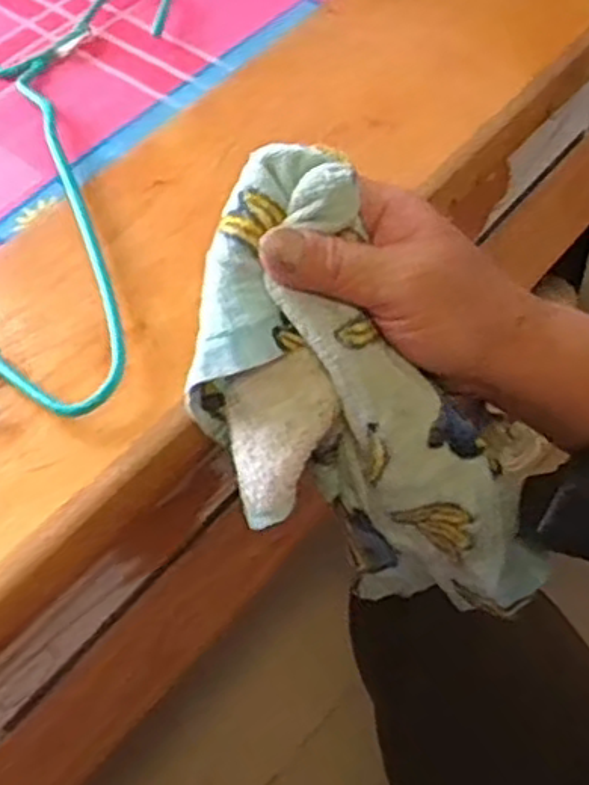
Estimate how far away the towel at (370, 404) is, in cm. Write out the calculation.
Edges: (225, 203), (519, 611)
Physical span ≈ 21.0 cm
Span in pixels = sqrt((519 - 225)^2 + (611 - 203)^2) = 503 px
Focal length ≈ 870 px
Depth = focal length * physical span / span in pixels = 870 * 21.0 / 503 = 36.3 cm
